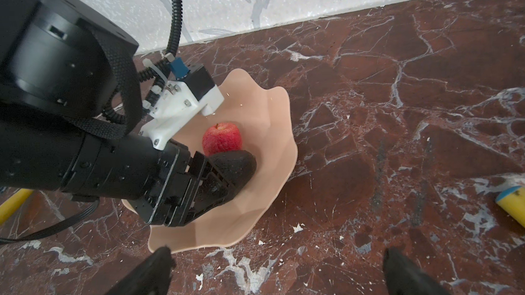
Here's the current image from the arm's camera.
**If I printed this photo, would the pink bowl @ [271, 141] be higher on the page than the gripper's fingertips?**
Yes.

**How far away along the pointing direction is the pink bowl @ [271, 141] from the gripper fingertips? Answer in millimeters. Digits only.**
212

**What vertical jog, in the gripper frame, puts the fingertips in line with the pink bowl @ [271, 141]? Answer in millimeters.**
60 down

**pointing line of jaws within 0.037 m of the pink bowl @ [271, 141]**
No.

